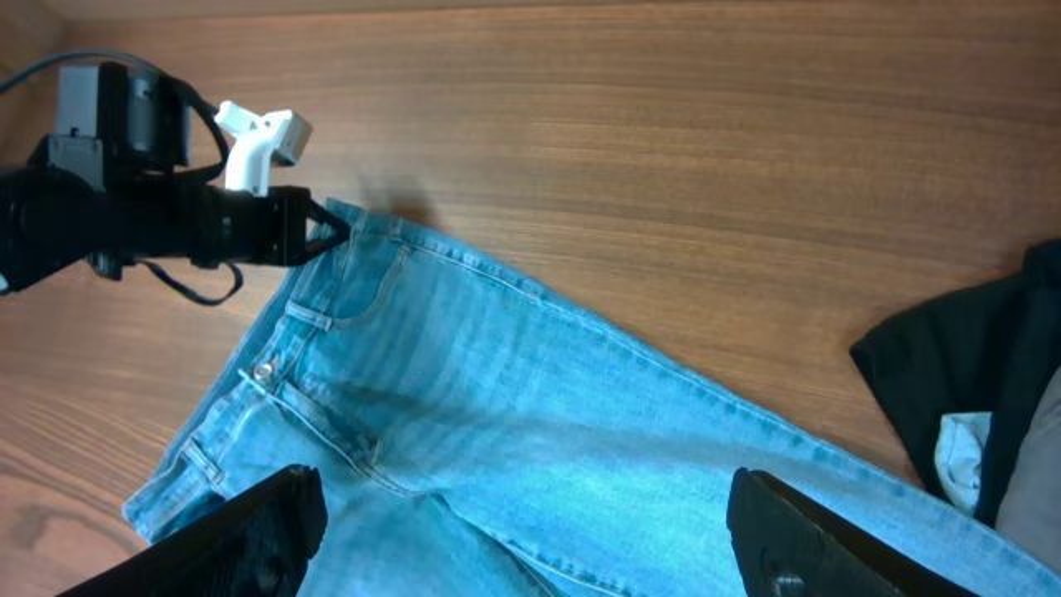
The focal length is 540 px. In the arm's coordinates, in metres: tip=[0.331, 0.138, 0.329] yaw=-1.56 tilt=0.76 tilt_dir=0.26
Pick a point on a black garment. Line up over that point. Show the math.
Black garment: pixel (964, 355)
Going straight down, the gripper lands at: (628, 473)
Offset right in the picture ≈ 0.231 m
Offset up in the picture ≈ 0.079 m
Picture right, in the arm's axes = (cos(yaw), sin(yaw)) = (cos(-1.56), sin(-1.56)) = (0.011, -1.000)
Picture up, in the arm's axes = (-sin(yaw), cos(yaw)) = (1.000, 0.011)
Move = offset right × picture right + offset up × picture up = 0.231 × (0.011, -1.000) + 0.079 × (1.000, 0.011) = (0.082, -0.230) m
Target = tip + move = (0.331, 0.138) + (0.082, -0.230) = (0.413, -0.092) m
Length of the move = √(0.082² + (-0.230)²) = 0.244 m
Lined up before moving (within 0.02 m)? 0.244 ≥ 0.02, so no
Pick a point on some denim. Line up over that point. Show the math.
Denim: pixel (528, 453)
Going straight down, the gripper lands at: (628, 473)
Offset right in the picture ≈ -0.079 m
Offset up in the picture ≈ 0.015 m
Picture right, in the arm's axes = (cos(yaw), sin(yaw)) = (cos(-1.56), sin(-1.56)) = (0.011, -1.000)
Picture up, in the arm's axes = (-sin(yaw), cos(yaw)) = (1.000, 0.011)
Move = offset right × picture right + offset up × picture up = -0.079 × (0.011, -1.000) + 0.015 × (1.000, 0.011) = (0.014, 0.079) m
Target = tip + move = (0.331, 0.138) + (0.014, 0.079) = (0.345, 0.217) m
Length of the move = √(0.014² + 0.079²) = 0.080 m
Lined up before moving (within 0.02 m)? 0.080 ≥ 0.02, so no
